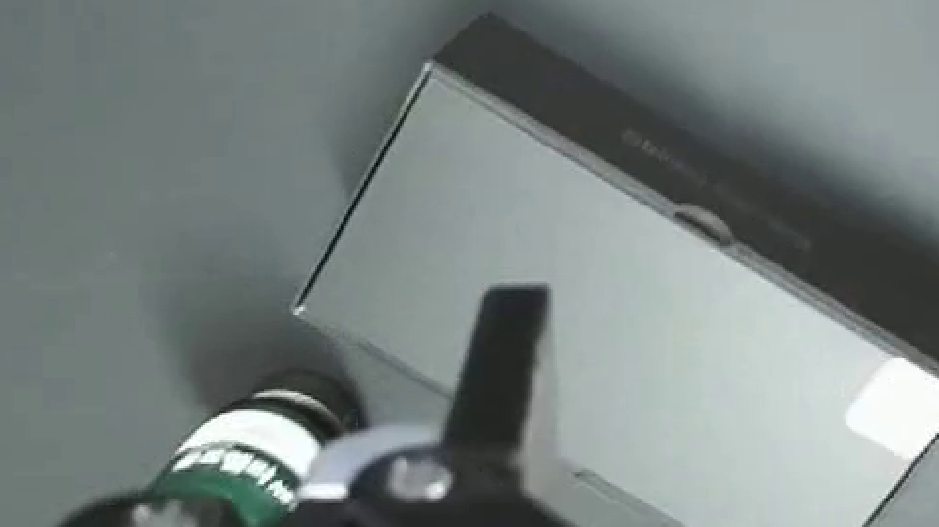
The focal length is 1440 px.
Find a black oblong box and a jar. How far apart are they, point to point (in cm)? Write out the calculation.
Black oblong box: pixel (617, 292), depth ≈ 45.6 cm
Jar: pixel (235, 459), depth ≈ 49.9 cm
Difference across the image ≈ 14.7 cm
Depth difference = 49.9 - 45.6 = 4.3 cm
Distance = sqrt(difference across the image^2 + depth difference^2) = sqrt(14.7^2 + 4.3^2) = 15.3 cm
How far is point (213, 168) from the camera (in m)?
0.547
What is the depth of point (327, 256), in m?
0.469
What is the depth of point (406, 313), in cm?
47.0
